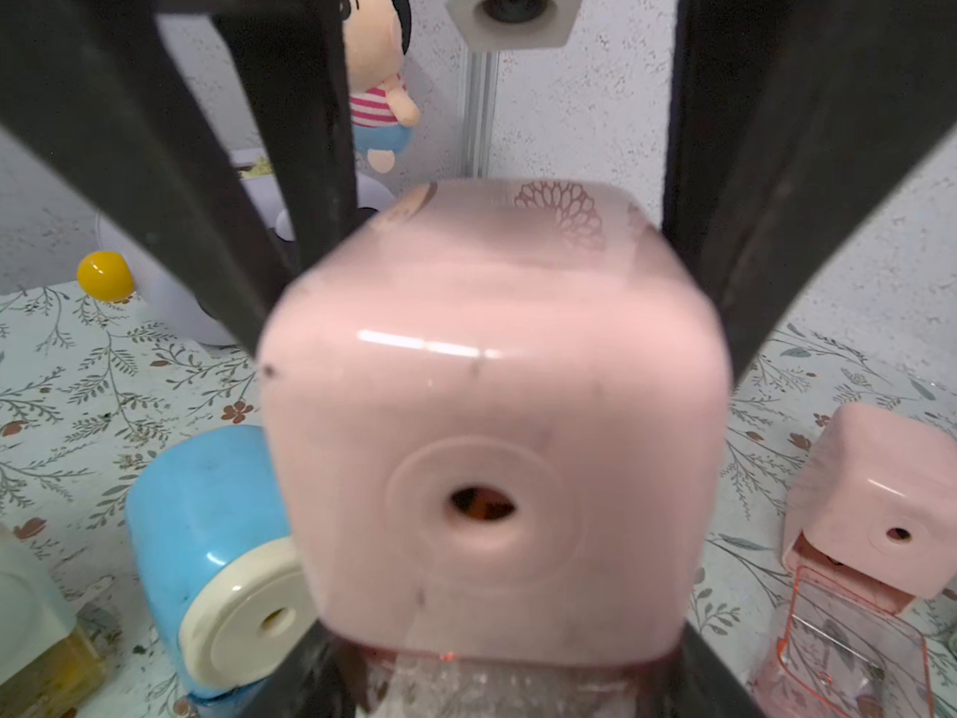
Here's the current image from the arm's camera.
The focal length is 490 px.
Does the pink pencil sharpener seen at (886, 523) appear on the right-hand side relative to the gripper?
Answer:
yes
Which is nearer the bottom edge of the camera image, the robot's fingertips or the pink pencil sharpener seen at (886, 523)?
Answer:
the robot's fingertips
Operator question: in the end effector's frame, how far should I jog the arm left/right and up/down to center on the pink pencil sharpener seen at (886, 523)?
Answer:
166mm right / 67mm down
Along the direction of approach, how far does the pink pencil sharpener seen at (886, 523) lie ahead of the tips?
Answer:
around 98mm
